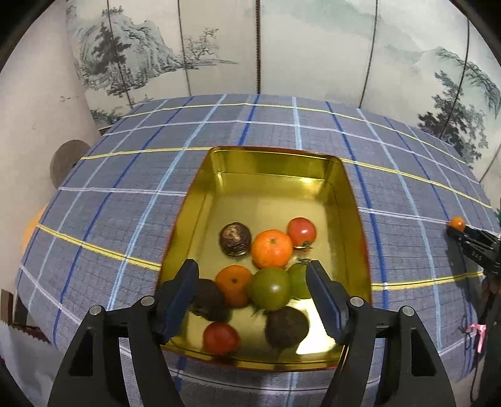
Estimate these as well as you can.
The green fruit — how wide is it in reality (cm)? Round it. 3 cm
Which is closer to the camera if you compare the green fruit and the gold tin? the green fruit
